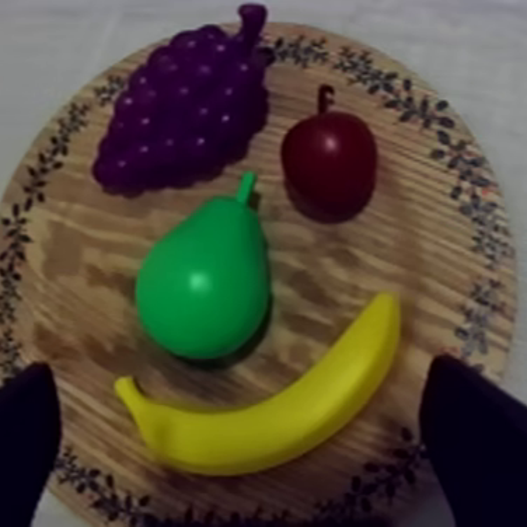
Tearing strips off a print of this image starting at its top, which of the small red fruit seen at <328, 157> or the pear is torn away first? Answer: the small red fruit
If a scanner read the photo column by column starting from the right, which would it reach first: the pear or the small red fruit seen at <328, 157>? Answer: the small red fruit
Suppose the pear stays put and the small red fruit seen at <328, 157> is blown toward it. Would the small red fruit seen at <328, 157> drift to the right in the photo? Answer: no
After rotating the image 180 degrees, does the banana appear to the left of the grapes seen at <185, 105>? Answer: yes
